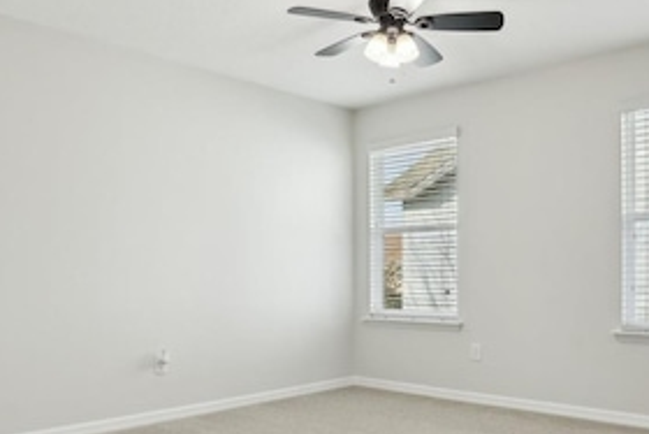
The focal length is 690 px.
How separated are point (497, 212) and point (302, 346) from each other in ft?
6.39

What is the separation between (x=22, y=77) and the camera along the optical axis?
4.26 metres

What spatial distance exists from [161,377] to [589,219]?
3180 mm

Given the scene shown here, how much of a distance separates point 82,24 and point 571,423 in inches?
159

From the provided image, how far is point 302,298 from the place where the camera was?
5806mm

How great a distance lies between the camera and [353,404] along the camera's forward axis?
5.21 meters

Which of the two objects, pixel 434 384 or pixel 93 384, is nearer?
pixel 93 384

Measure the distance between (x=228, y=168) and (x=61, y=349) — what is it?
1809mm

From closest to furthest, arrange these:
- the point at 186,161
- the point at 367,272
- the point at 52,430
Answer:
the point at 52,430 → the point at 186,161 → the point at 367,272

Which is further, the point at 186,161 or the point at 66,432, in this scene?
the point at 186,161

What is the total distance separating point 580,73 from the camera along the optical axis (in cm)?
490

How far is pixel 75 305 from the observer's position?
4382 mm

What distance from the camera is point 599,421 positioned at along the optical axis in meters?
4.57

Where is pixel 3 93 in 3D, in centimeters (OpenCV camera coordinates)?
(-186, -70, 417)

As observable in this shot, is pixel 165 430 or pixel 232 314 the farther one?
pixel 232 314

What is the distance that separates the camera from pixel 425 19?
138 inches

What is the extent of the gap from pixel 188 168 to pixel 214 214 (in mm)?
390

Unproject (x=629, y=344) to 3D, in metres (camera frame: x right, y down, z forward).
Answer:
(2.05, 0.86, 4.52)

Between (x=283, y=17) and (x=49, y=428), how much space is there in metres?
2.83

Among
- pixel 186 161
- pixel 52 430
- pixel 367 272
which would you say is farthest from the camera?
pixel 367 272

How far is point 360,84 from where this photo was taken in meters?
5.57

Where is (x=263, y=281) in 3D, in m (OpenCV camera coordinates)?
(-0.48, 0.53, 5.51)

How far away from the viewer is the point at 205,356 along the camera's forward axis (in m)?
5.05
